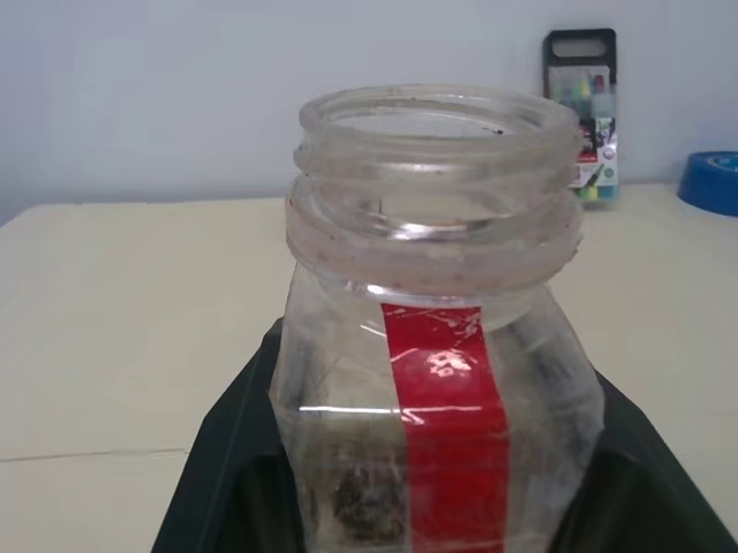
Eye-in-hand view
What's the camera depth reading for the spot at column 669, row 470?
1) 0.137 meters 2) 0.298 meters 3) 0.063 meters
3)
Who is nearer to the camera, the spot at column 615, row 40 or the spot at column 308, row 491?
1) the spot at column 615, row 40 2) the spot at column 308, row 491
2)
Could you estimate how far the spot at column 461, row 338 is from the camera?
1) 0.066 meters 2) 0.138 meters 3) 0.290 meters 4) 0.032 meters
1)
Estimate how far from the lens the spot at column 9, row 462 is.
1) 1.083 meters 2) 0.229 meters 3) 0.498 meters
2)
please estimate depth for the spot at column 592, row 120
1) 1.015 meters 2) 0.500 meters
2)
